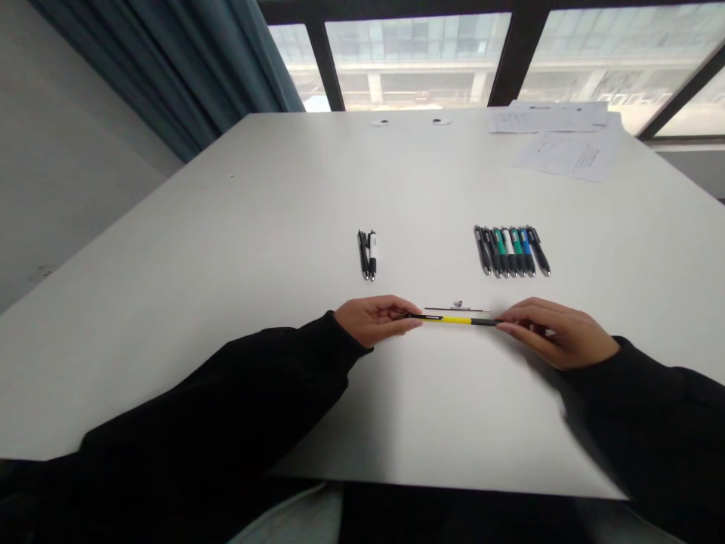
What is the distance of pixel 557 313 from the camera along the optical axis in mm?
216

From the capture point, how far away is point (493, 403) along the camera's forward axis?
0.245 metres

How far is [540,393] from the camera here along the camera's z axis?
0.780 feet

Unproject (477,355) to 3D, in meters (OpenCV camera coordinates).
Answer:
(0.145, 0.138, 0.276)

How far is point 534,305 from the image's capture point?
235 mm

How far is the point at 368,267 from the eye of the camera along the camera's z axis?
1.268 ft

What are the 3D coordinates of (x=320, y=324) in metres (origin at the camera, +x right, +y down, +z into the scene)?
(-0.047, 0.084, 0.294)

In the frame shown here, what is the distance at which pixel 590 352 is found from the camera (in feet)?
0.639

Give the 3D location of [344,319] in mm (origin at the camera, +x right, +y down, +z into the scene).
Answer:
(-17, 69, 265)

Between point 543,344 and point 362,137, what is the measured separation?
83.6 centimetres

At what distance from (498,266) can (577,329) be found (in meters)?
0.170

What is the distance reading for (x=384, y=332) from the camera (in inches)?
10.47

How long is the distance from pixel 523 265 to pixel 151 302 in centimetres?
56.0

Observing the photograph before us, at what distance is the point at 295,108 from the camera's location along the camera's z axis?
105.2 cm

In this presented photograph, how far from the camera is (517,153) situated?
22.08 inches
